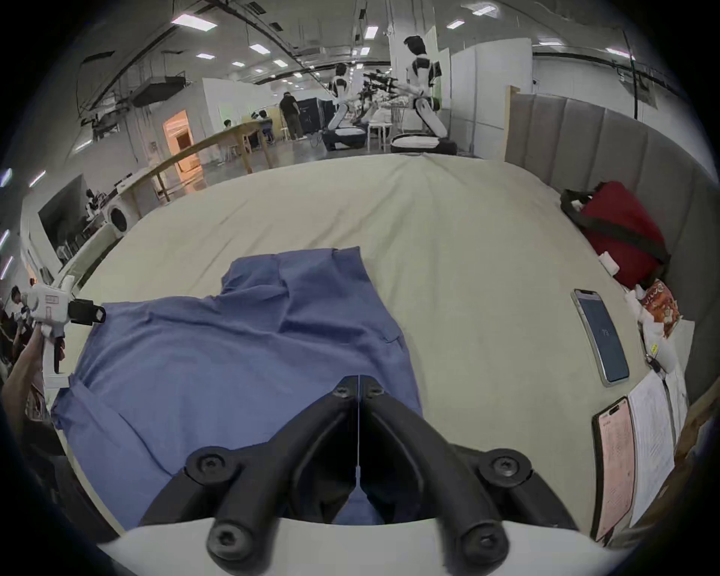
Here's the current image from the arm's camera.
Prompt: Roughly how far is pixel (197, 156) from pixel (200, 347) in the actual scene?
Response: Around 7.707 m.

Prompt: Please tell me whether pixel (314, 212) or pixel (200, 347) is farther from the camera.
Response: Pixel (314, 212).

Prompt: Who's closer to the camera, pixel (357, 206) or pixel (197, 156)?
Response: Pixel (357, 206).

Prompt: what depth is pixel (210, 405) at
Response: Around 0.145 m.

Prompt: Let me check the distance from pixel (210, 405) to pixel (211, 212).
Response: Around 0.556 m.

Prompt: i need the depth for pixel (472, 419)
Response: Around 0.132 m.

